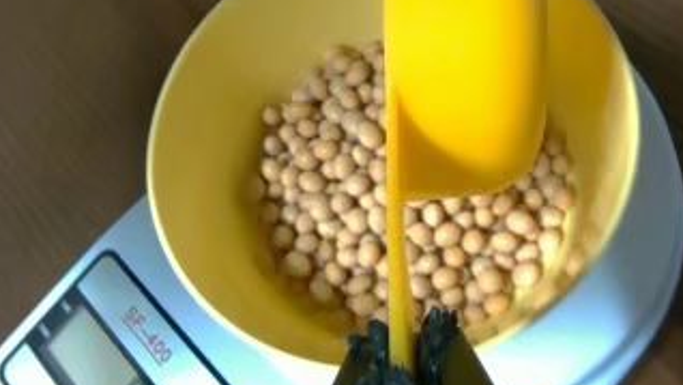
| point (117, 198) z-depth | 27.5 cm |
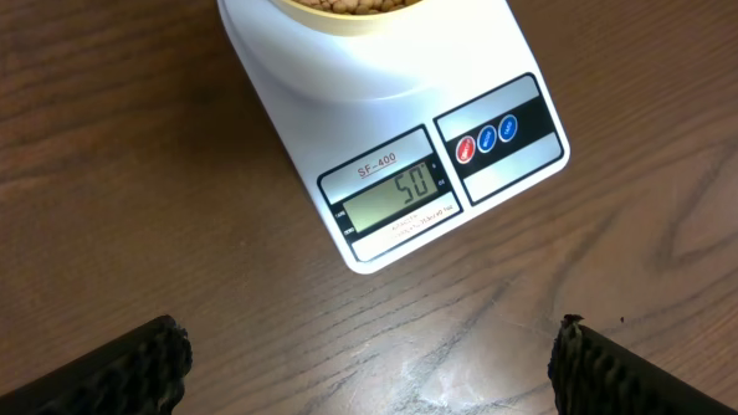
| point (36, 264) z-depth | 22.0 cm |
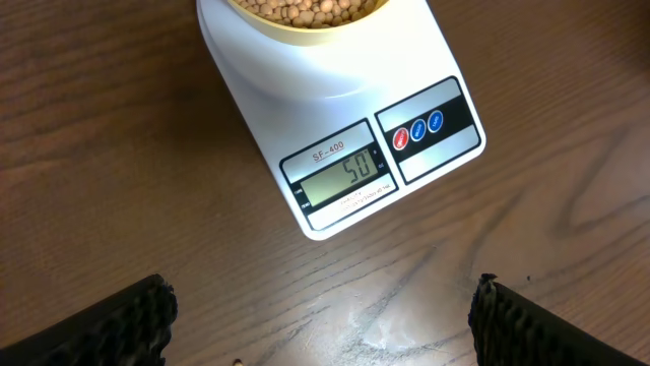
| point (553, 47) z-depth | 27.1 cm |
